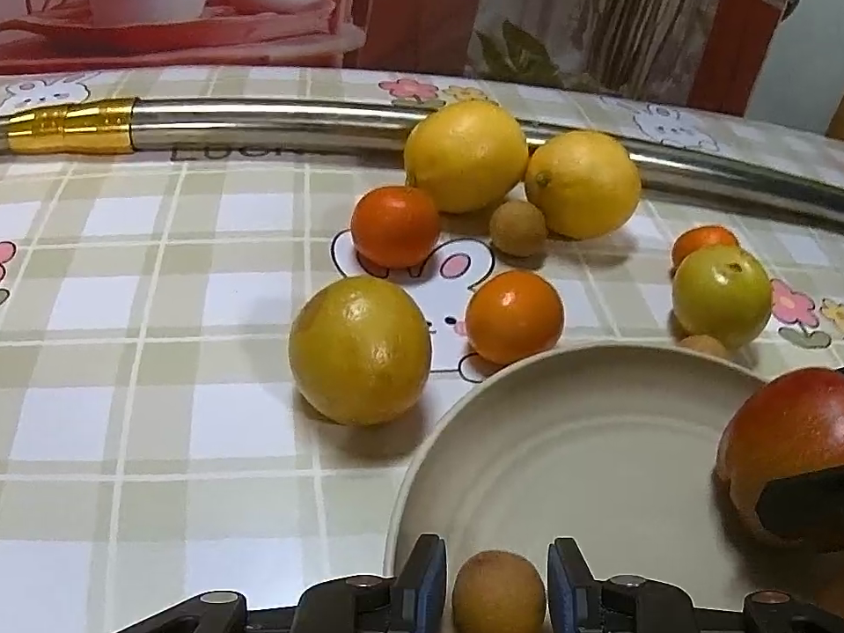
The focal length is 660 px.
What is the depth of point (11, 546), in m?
0.158
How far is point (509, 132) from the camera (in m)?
0.297
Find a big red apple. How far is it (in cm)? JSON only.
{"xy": [810, 422], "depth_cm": 19.0}
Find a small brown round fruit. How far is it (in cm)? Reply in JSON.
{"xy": [517, 223], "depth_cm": 29.1}
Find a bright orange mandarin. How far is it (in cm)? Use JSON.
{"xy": [517, 311], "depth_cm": 23.7}
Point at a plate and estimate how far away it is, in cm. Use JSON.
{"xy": [590, 441], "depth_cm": 23.0}
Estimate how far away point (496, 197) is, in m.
0.306
